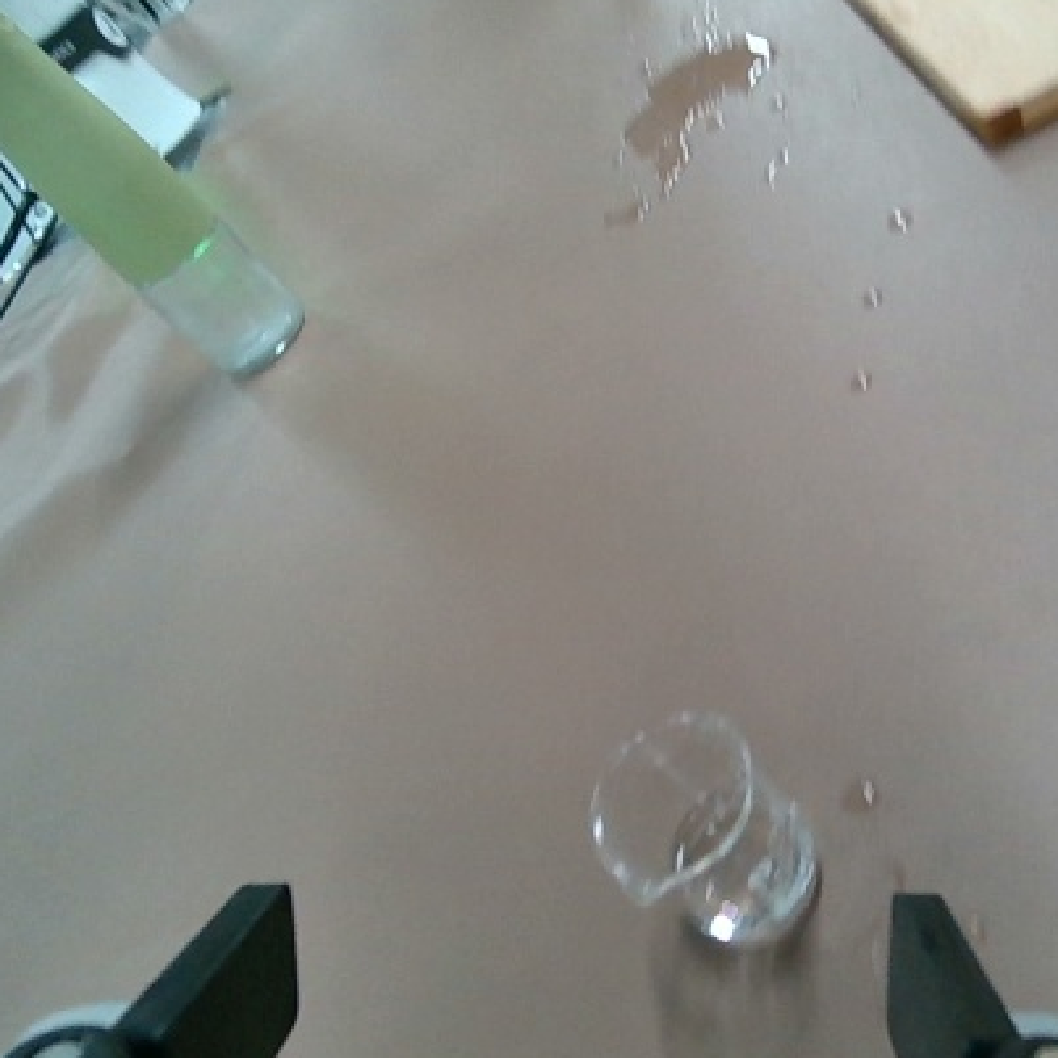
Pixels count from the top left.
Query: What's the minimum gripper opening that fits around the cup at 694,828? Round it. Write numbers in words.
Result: six centimetres
